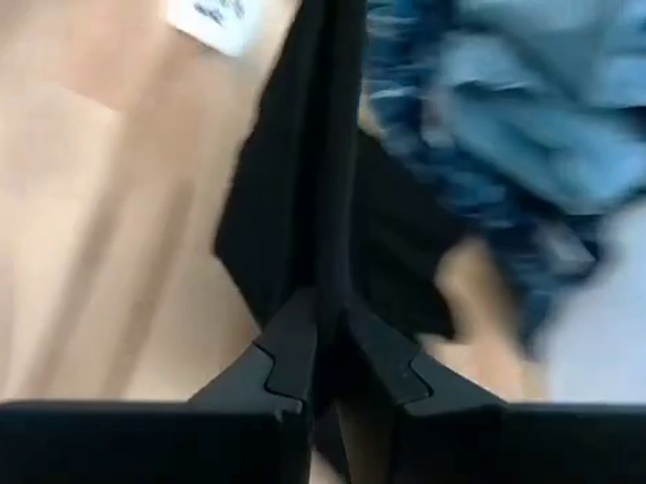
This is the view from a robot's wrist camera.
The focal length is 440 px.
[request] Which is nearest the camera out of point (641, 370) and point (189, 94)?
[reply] Point (189, 94)
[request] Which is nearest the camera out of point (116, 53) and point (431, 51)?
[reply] Point (116, 53)
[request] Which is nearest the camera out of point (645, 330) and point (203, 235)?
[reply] Point (203, 235)
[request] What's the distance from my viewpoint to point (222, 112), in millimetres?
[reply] About 263 mm
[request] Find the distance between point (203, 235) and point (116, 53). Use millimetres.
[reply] About 111 mm
